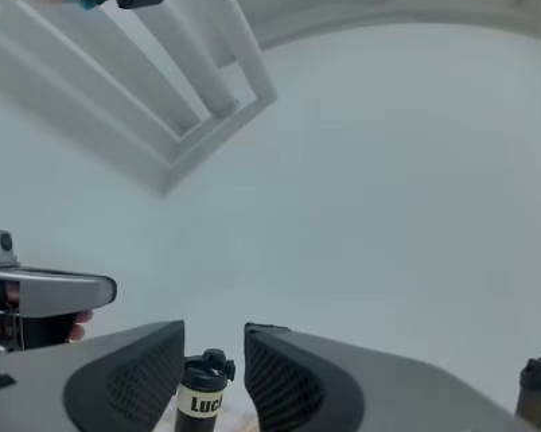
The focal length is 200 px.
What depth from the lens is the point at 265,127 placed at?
0.759 metres

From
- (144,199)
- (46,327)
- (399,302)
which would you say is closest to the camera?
(46,327)

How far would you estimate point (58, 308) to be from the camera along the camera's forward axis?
0.085m

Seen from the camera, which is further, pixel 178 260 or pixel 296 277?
pixel 178 260

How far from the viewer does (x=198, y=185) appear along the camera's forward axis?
76.2 cm

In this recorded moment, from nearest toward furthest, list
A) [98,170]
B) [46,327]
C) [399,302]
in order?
[46,327] < [399,302] < [98,170]

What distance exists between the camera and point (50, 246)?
0.371m

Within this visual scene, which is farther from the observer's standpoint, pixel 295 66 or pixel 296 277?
pixel 295 66

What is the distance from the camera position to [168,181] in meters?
0.834

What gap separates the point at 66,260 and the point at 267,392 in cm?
70.3

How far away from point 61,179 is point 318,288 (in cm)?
83.3

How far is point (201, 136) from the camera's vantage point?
0.866 meters

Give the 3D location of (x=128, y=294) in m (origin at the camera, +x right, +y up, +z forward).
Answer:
(-0.520, -0.299, 0.604)

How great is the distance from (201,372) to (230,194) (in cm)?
54.5

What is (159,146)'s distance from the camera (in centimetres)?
81.8

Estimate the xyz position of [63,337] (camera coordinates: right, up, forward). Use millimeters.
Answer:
(-179, -113, 104)

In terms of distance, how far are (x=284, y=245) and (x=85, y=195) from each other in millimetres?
671

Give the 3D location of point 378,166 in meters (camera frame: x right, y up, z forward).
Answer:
(0.315, 0.142, 0.576)

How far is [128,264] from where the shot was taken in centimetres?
62.2

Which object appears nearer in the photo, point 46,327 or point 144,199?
point 46,327

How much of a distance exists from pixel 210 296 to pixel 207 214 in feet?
0.939

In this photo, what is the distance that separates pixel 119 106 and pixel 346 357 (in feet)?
3.238

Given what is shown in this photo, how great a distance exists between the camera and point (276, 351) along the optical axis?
8.0cm
